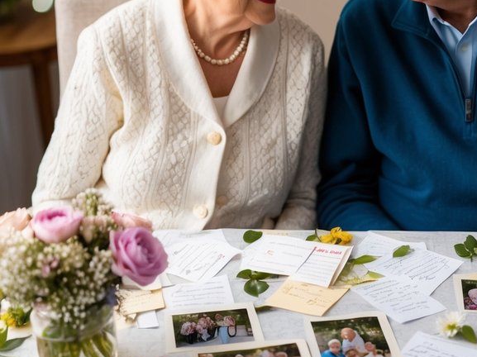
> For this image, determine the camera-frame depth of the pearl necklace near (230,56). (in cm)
203.8 centimeters from the camera.
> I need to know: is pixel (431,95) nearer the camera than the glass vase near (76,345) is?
No
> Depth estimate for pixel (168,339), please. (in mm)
1577 millimeters or so.
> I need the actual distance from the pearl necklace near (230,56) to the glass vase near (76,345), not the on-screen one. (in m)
0.686 meters
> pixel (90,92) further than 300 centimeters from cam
No
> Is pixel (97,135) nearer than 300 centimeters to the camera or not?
Yes
